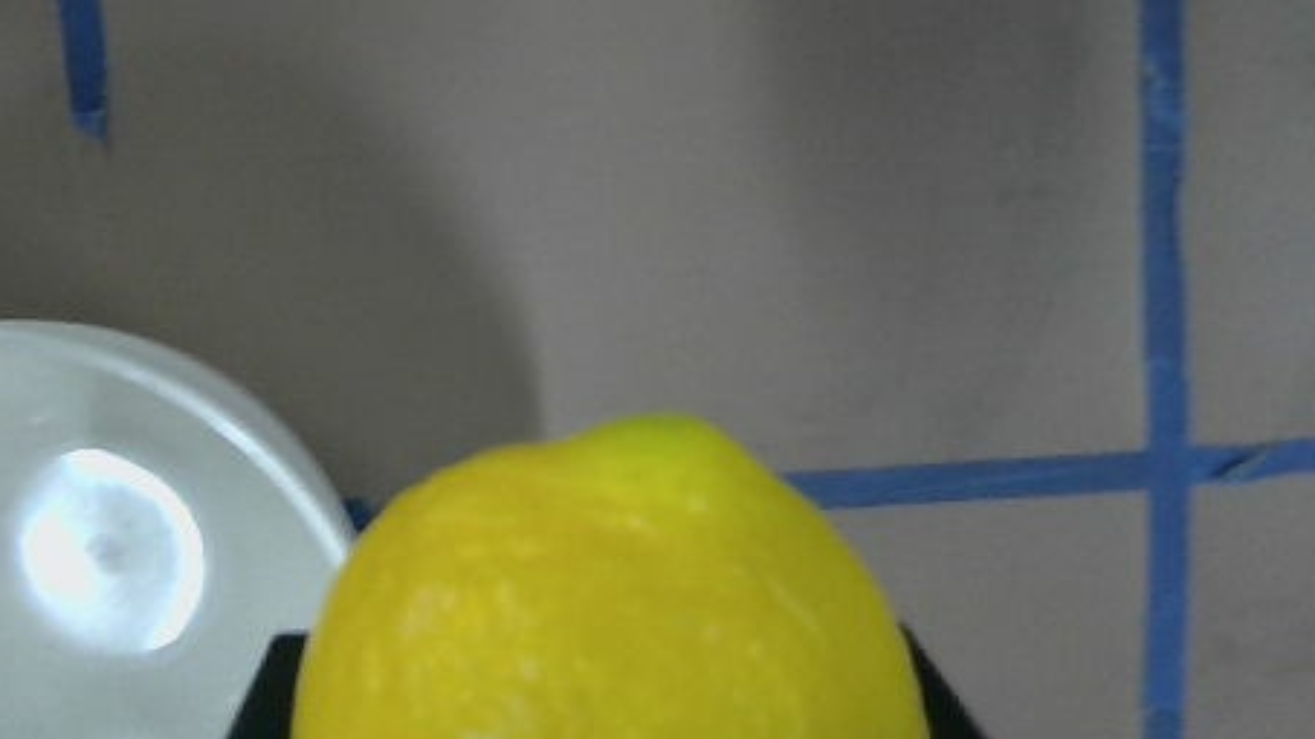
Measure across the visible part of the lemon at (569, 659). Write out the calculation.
True span ≈ 6.0 cm
Edge pixels: (305, 659), (910, 659)
Span in the image = 910 - 305 = 605 px
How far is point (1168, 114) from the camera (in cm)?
30.7
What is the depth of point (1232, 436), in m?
0.319
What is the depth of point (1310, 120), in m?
0.306
